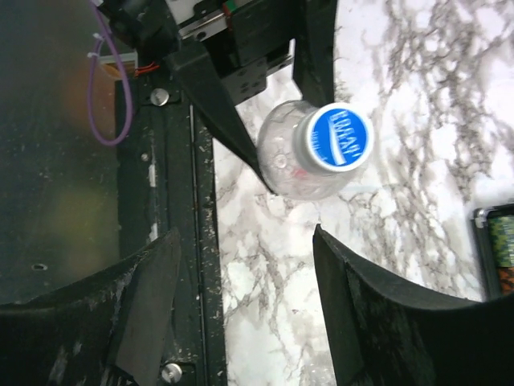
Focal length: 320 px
**Which half of the photo would you search to find the cap at (336, 138), right or left?**
right

**Hit the cap at (336, 138) from its right side, as seen in the image: would it move toward the picture's middle?**
yes

